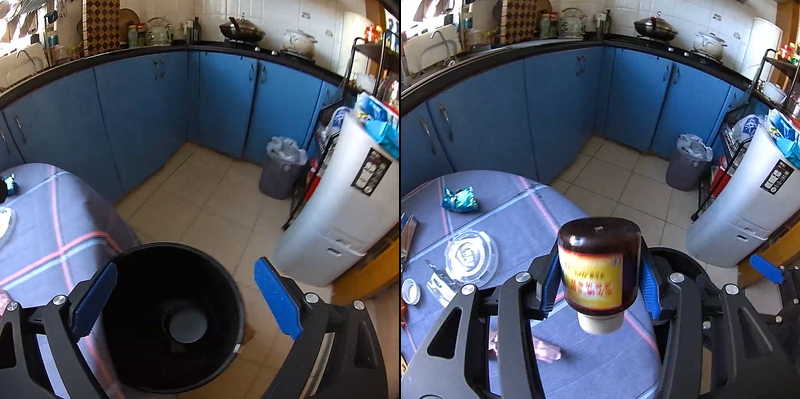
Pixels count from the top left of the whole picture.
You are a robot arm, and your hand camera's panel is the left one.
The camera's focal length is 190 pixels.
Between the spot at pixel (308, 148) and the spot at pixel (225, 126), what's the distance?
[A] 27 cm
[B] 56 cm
B
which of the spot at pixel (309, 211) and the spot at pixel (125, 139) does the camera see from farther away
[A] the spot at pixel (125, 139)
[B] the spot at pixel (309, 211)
A
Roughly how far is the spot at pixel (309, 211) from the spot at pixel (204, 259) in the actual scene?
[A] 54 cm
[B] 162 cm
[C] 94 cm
A
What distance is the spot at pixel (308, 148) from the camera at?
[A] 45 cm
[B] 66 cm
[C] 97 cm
C
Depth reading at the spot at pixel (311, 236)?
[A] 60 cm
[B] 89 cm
A
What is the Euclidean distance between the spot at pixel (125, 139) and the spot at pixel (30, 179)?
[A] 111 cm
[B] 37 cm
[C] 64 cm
C
